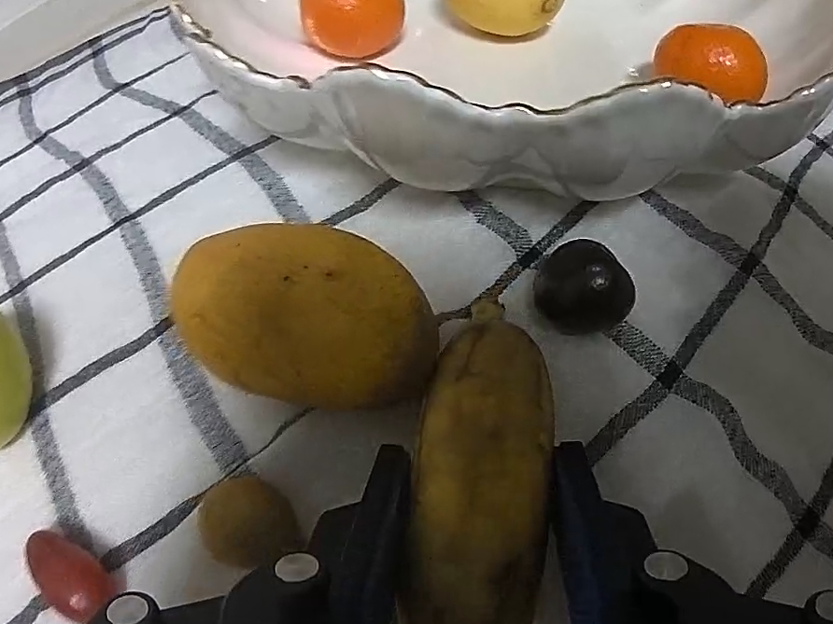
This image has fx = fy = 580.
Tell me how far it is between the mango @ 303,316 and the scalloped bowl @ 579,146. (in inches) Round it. around 3 in
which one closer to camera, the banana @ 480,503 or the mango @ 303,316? the banana
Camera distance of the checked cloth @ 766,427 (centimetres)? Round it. around 15 cm
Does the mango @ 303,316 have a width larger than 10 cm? no
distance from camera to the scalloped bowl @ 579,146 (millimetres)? around 134 mm
